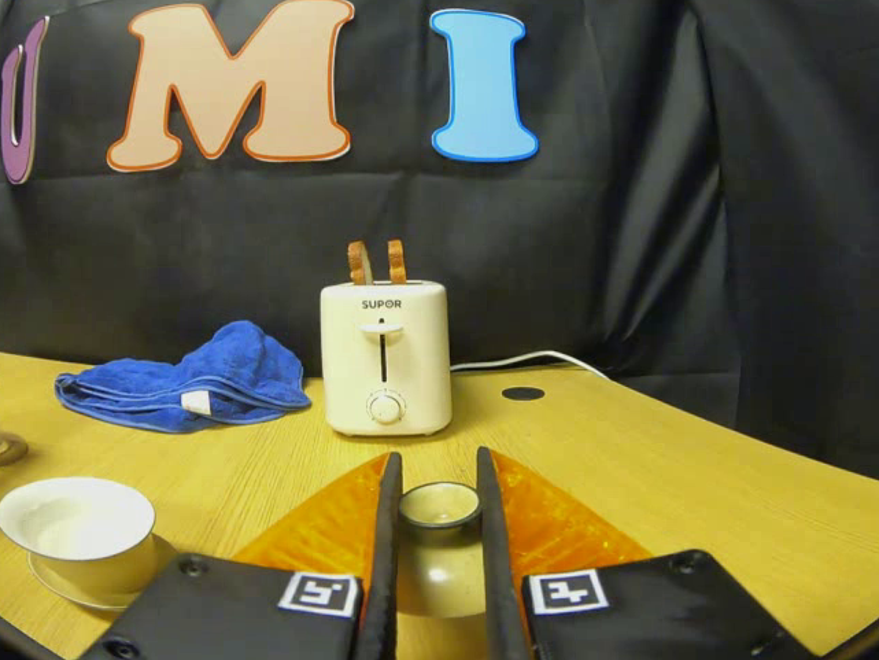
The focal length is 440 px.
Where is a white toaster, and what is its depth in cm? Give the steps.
Position in the image: (384, 320)
Edges: (323, 361), (449, 355)
Size in pixels = sqrt((449 - 323)**2 + (361 - 355)**2) = 126 px
Physical size ~ 13.4 cm
Depth = focal length * physical size / size in pixels = 440 * 13.4 / 126 = 46.8 cm
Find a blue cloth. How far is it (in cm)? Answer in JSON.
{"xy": [239, 375], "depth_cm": 50.2}
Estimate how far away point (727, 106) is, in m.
0.67
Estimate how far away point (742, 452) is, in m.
0.32
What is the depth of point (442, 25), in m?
0.66
